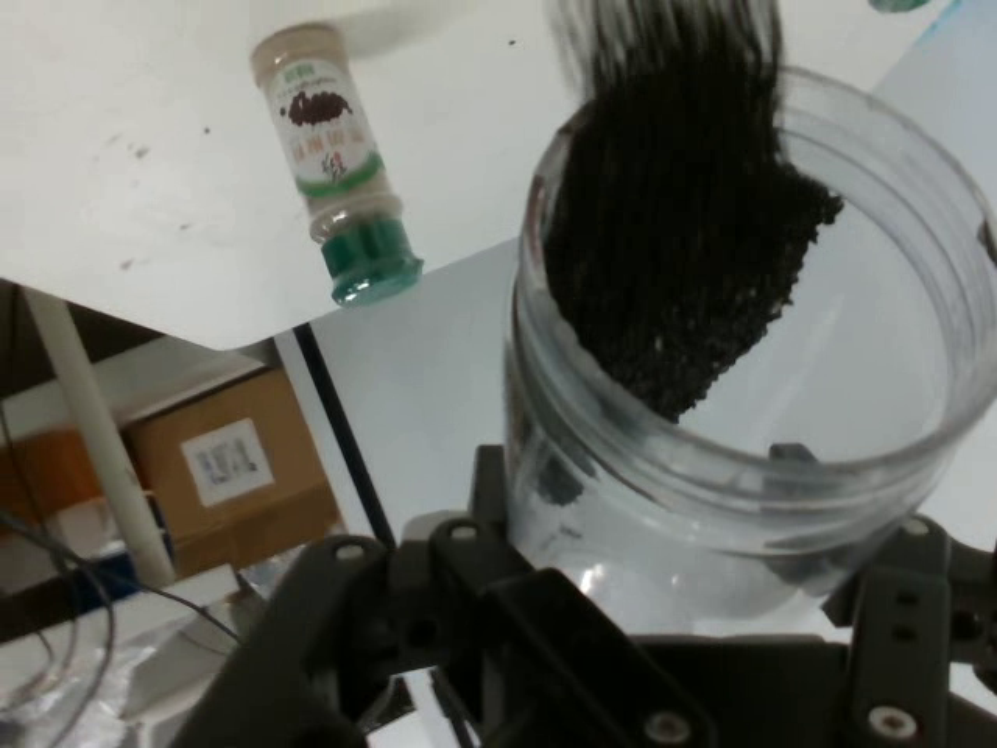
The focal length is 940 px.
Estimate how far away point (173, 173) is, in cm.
44.1
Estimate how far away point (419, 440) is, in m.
0.990
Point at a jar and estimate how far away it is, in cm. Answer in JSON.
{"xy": [299, 63], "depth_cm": 36.1}
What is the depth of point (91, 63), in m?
0.334
